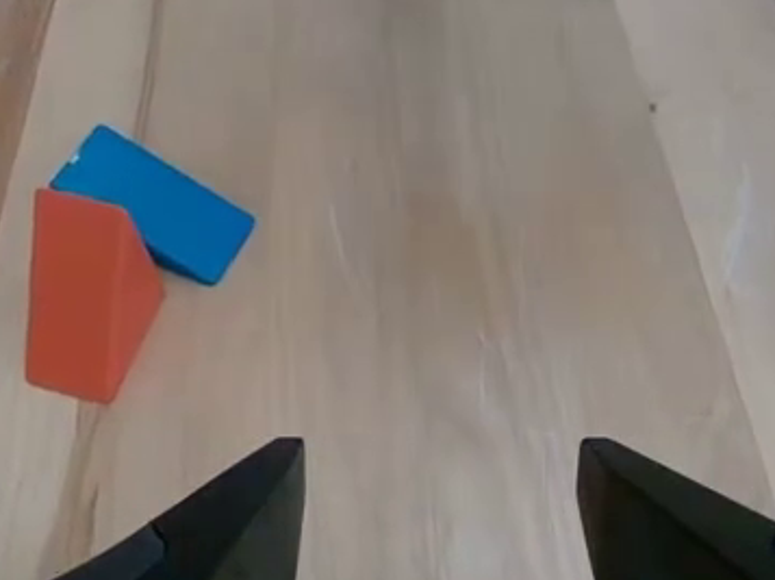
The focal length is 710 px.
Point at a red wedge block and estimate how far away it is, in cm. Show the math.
Position in the image: (94, 274)
Edges: (89, 399), (101, 202)
Size in the image = sqrt((101 - 89)**2 + (399 - 202)**2) = 197 px
Real size ~ 5.7 cm
Distance = focal length * real size / size in the image = 710 * 5.7 / 197 = 20.5 cm
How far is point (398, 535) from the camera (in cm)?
18.7
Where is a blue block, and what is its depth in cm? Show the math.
Position in the image: (194, 229)
Edges: (74, 157), (234, 258)
Size in the image = sqrt((234 - 74)**2 + (258 - 157)**2) = 189 px
Real size ~ 5.7 cm
Distance = focal length * real size / size in the image = 710 * 5.7 / 189 = 21.4 cm
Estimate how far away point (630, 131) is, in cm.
25.4
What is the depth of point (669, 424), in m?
0.201
